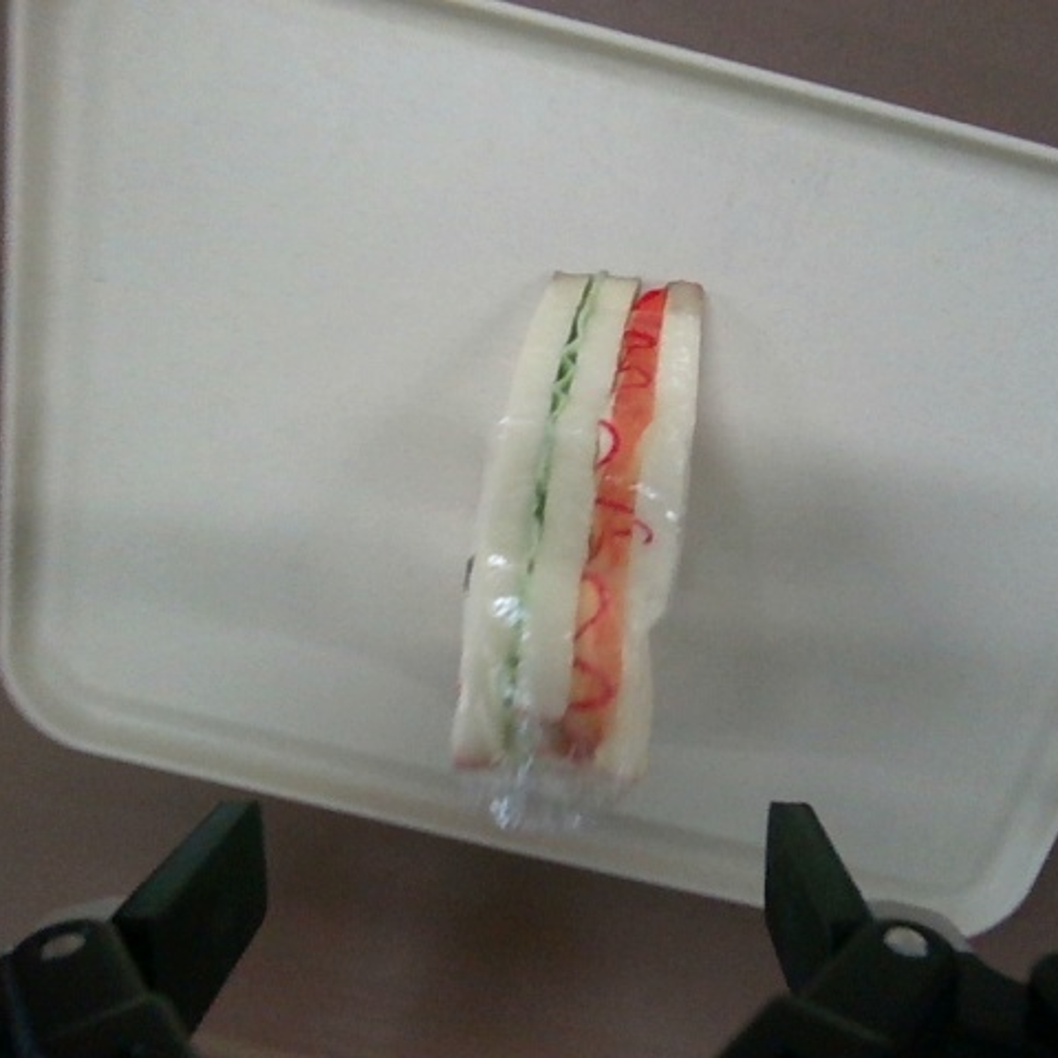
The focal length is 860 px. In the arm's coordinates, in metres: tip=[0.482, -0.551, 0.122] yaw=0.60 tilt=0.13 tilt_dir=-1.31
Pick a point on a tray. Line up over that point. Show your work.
Tray: at (225, 397)
Spot straight below the gripper: (535, 743)
Offset right in the image ≈ -0.105 m
Offset up in the image ≈ 0.064 m
Image right, in the arm's axes = (cos(yaw), sin(yaw)) = (cos(0.60), sin(0.60)) = (0.825, 0.565)
Image up, in the arm's axes = (-sin(yaw), cos(yaw)) = (-0.565, 0.825)
Move = offset right · image right + offset up · image up = -0.105 · (0.825, 0.565) + 0.064 · (-0.565, 0.825) = (-0.123, -0.007) m
New position = tip + move = (0.482, -0.551) + (-0.123, -0.007) = (0.359, -0.558) m
Length of the move = √((-0.123)² + (-0.007)²) = 0.123 m
Lined up before the move (within 0.02 m)? 0.123 ≥ 0.02, so no
